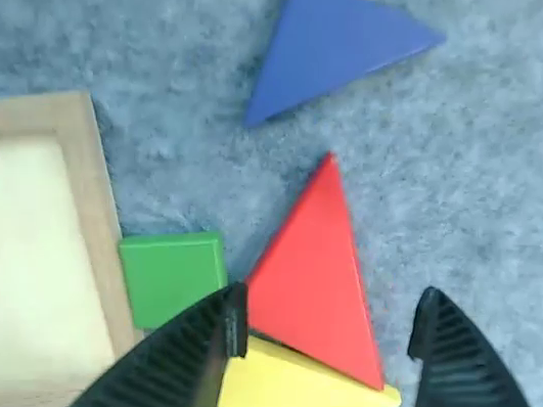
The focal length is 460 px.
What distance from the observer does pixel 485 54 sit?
141mm

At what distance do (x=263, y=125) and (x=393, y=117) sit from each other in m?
0.042

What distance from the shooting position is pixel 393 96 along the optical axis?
14.7cm

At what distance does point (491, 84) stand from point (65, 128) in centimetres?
13.3

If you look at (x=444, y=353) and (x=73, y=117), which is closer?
(x=444, y=353)

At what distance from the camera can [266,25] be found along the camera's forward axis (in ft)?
0.463

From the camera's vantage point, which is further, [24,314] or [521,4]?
[24,314]

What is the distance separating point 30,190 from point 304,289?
3.92 inches

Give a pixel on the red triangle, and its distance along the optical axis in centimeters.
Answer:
[312,271], 15.7 centimeters

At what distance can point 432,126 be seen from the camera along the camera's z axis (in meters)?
0.149

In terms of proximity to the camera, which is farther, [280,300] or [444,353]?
[280,300]

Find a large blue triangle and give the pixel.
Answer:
(330, 40)

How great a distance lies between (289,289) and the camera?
16.0 centimetres

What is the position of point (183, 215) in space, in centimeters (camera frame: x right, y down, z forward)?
(-3.1, 0.4, 16.2)

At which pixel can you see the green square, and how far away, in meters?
[173, 275], 0.160 meters

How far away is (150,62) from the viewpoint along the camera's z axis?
5.75 inches

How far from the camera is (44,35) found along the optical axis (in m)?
0.145

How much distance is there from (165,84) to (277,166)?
0.044 metres

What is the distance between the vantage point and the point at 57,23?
14.3 cm

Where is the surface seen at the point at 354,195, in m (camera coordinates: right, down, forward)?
(0.028, -0.003, 0.156)
